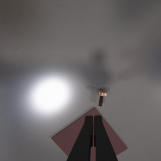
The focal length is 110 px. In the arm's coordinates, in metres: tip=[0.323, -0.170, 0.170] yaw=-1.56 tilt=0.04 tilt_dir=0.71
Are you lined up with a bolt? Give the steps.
Bolt: at (101, 94)
Going straight down, the gripper lands at: (95, 94)
Gap right in the image: about 0.010 m
Gap up in the image: about 0.004 m
Image right, in the arm's axes = (cos(yaw), sin(yaw)) = (cos(-1.56), sin(-1.56)) = (0.011, -1.000)
Image up, in the arm's axes = (-sin(yaw), cos(yaw)) = (1.000, 0.011)
Move = gap right * image right + gap up * image up = 0.010 * (0.011, -1.000) + 0.004 * (1.000, 0.011) = (0.004, -0.010) m
Target = tip + move = (0.323, -0.170) + (0.004, -0.010) = (0.327, -0.180) m
Distance to move = sqrt(0.004^2 + (-0.010)^2) = 0.011 m
Lined up (within 0.02 m)? 0.011 < 0.02, so yes
